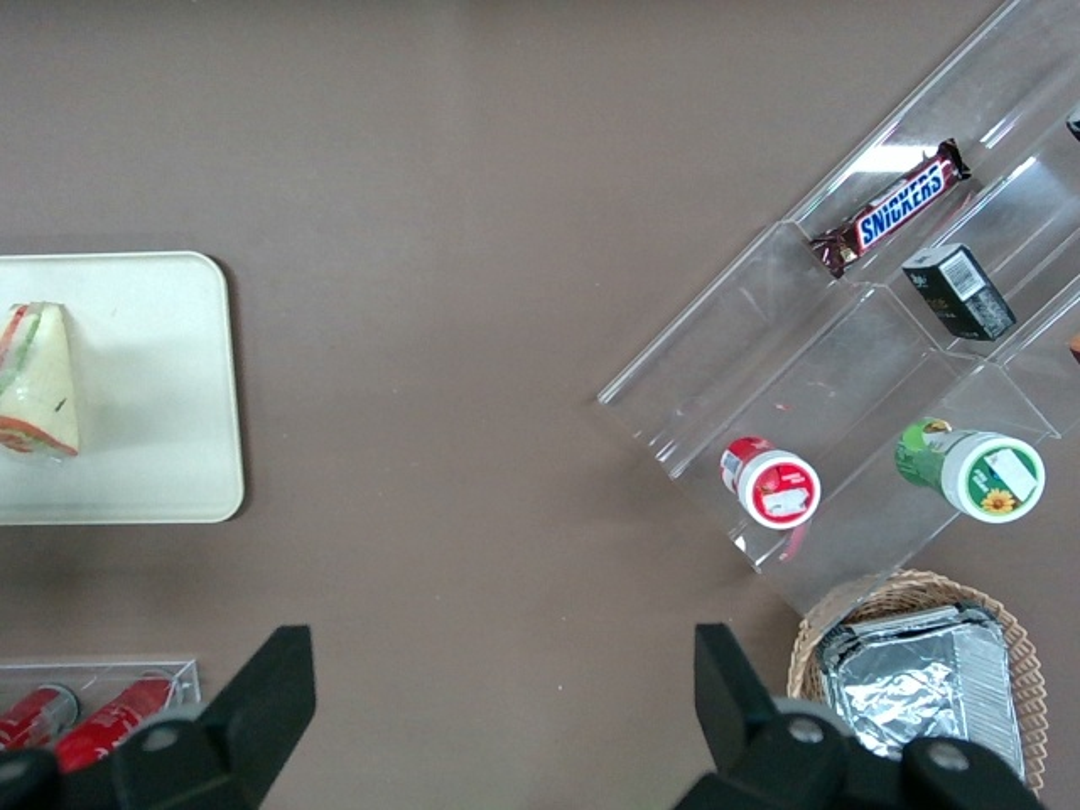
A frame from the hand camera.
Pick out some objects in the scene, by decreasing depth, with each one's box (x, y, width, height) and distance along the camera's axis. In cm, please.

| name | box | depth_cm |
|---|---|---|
| chocolate bar | [810, 140, 160, 138] | 53.9 |
| small black box | [903, 243, 113, 98] | 47.2 |
| red white container | [721, 437, 99, 93] | 42.4 |

